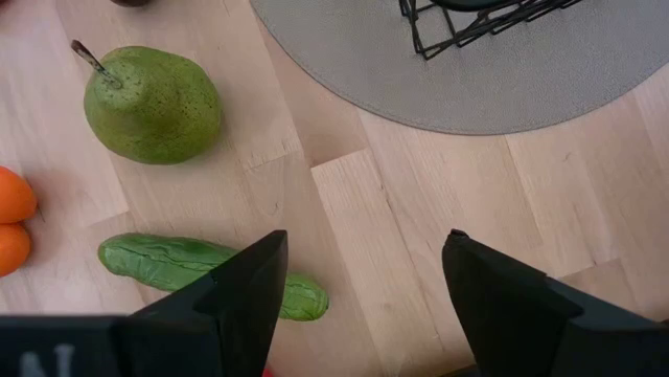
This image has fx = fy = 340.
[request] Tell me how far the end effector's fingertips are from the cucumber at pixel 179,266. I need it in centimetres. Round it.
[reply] 15 cm
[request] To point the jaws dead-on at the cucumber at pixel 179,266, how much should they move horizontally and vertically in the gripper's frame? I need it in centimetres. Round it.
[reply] 11 cm to the left, 6 cm down
